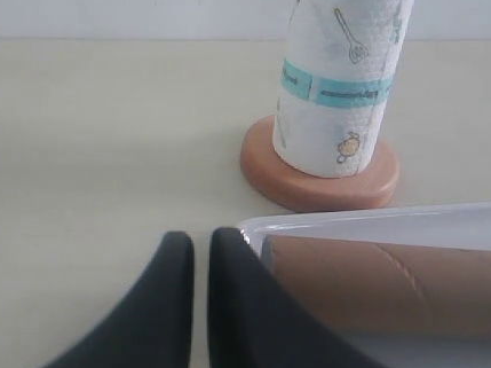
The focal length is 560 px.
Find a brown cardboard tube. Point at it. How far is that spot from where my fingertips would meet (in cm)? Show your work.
Where the fingertips would meet: pixel (209, 295), depth: about 12.0 cm
Brown cardboard tube: pixel (359, 286), depth: about 30.5 cm
Forward = object depth - fingertip depth = 30.5 - 12.0 = 18.5 cm
Right of the fingertips: about 8.4 cm
Down from the fingertips: about 4.4 cm
Distance = sqrt(forward^2 + right^2 + down^2) = sqrt(18.5^2 + 8.4^2 + 4.4^2) = 20.8 cm
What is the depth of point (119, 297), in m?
0.35
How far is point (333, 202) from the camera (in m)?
0.43
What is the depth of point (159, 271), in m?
0.10
